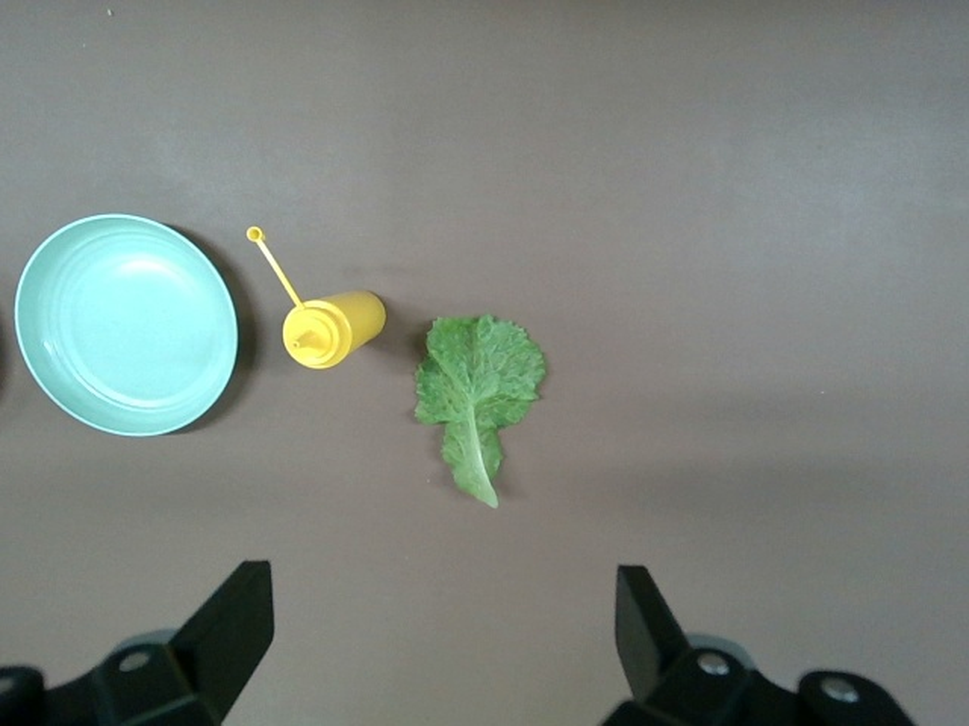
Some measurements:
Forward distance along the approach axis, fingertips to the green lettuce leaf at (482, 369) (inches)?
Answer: ~14.4 in
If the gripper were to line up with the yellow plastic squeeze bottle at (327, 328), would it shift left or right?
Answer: left
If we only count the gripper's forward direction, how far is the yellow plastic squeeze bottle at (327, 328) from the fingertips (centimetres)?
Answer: ~23.3 cm
